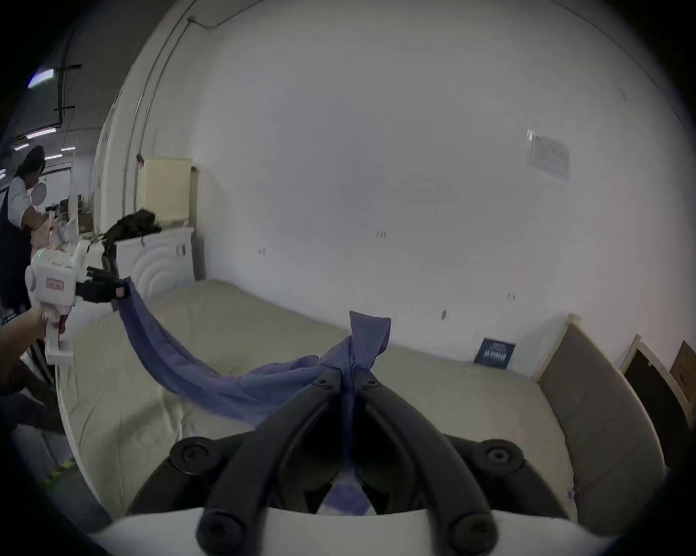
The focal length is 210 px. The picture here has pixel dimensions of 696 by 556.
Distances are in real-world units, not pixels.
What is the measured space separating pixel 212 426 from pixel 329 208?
0.907 metres

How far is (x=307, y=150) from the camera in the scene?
861 mm

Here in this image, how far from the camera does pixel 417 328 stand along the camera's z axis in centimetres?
89.6

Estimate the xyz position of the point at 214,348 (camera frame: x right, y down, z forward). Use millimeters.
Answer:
(-508, 266, 671)

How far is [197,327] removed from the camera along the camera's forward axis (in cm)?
75.1

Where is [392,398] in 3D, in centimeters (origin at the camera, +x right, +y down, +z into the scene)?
(1.8, 4.9, 7.6)

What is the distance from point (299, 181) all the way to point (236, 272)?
71.7 centimetres

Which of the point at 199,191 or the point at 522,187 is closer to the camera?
the point at 522,187

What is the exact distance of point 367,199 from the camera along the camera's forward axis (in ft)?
2.732

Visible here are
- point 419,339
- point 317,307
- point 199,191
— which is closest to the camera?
point 419,339

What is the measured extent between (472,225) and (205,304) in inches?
51.06

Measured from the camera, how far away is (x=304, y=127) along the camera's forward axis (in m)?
0.831

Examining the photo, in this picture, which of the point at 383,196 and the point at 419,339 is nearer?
the point at 383,196

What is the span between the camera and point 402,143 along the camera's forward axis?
0.717 m

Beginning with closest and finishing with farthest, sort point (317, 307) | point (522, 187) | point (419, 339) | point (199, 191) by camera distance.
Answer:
point (522, 187) < point (419, 339) < point (317, 307) < point (199, 191)

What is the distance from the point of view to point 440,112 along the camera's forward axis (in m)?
0.624

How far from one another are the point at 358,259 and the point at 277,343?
48.8cm

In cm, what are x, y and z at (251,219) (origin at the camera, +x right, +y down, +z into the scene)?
(-54.3, -32.7, 108.2)

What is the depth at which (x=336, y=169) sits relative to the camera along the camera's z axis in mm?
840

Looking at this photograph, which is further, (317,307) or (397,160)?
(317,307)

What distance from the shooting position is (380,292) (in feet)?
3.008

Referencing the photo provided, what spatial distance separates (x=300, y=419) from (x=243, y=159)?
132.8 centimetres

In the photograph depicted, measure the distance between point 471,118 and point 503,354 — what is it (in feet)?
3.392
